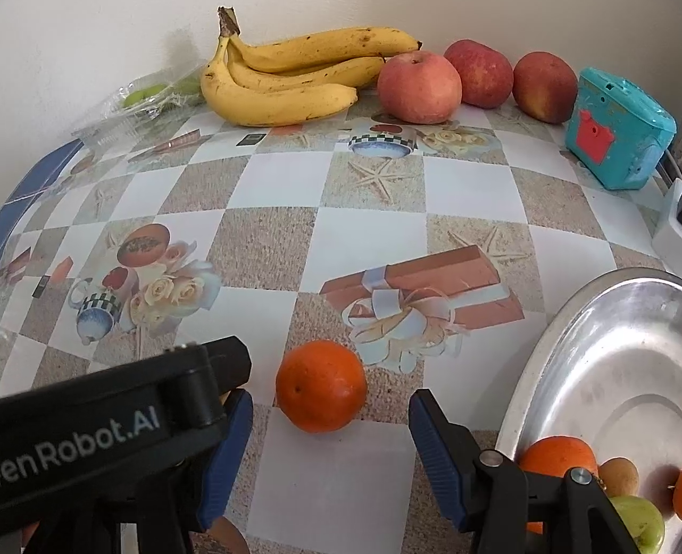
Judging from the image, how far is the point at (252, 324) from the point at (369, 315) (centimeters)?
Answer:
6.0 cm
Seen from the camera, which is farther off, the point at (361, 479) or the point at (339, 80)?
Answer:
The point at (339, 80)
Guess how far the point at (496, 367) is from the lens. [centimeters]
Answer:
13.6 cm
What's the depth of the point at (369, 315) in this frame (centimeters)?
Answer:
15.8 cm
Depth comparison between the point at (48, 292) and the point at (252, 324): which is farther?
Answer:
The point at (48, 292)
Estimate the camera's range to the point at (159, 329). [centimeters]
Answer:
16.8 cm
